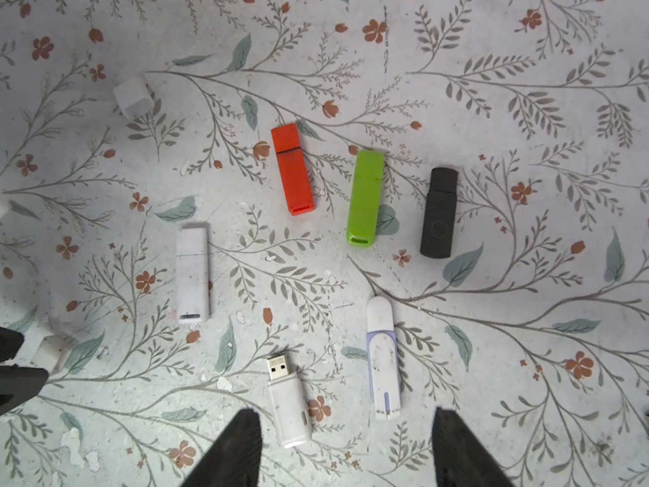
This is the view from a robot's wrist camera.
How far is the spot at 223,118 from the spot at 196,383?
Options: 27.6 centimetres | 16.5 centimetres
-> 16.5 centimetres
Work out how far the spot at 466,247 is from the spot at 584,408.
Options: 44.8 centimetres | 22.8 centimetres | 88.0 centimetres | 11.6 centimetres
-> 11.6 centimetres
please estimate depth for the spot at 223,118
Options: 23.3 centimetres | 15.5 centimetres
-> 23.3 centimetres
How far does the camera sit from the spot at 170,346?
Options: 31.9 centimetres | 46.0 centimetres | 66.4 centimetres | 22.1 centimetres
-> 22.1 centimetres
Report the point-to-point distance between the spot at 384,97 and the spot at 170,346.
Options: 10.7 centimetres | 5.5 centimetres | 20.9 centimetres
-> 20.9 centimetres
